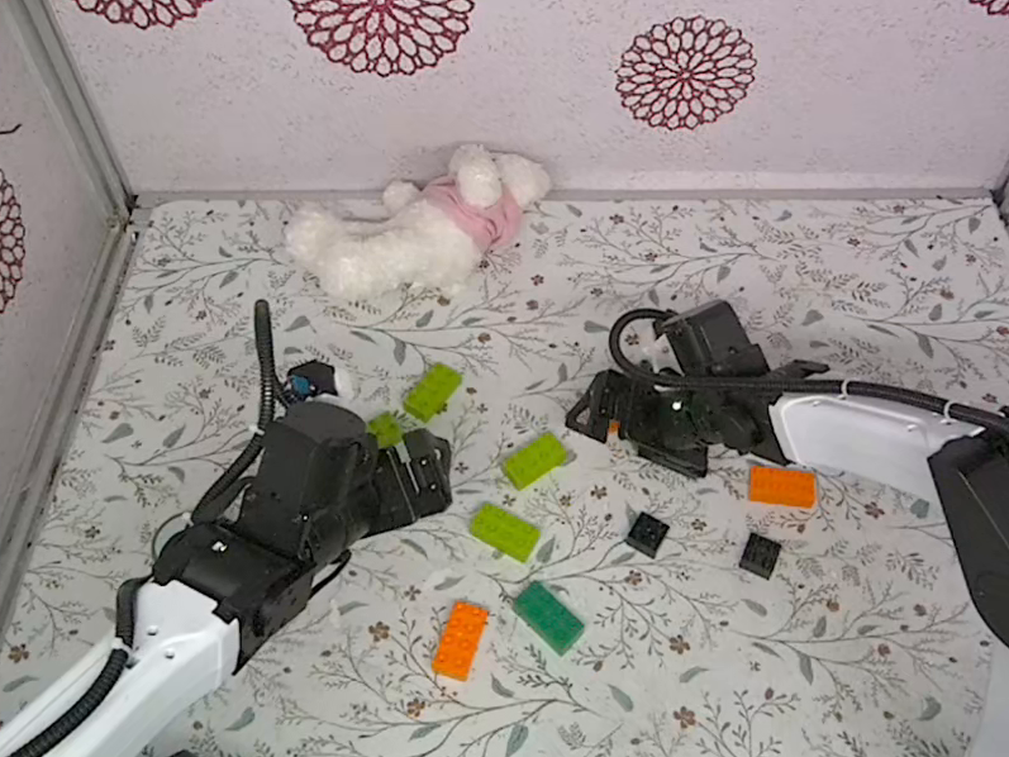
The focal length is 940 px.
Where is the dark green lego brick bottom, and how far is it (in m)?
(534, 604), 0.879 m
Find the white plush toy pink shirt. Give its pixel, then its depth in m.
(433, 238), 1.071 m
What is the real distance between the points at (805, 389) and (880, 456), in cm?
9.6
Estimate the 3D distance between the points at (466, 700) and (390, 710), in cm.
6.8
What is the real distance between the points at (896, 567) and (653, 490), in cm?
24.4
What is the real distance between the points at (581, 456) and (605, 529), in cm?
8.3
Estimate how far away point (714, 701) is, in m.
0.839
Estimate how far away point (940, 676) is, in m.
0.856
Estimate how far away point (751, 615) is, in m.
0.890
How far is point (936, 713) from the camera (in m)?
0.831
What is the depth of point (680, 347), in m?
0.808
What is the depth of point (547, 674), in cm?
85.6
